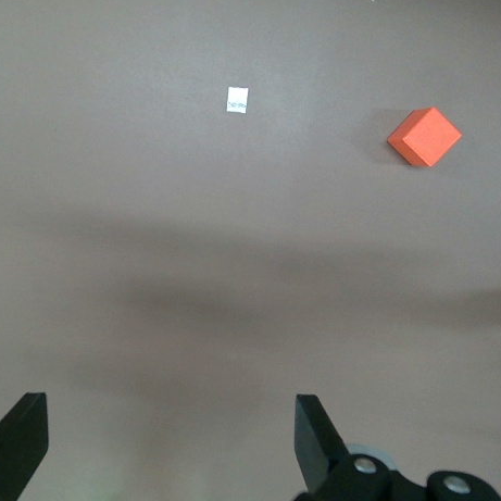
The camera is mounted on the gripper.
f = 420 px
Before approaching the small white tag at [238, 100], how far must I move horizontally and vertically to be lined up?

right: 5.9 centimeters and up: 21.0 centimeters

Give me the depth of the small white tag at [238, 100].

52.6 centimeters

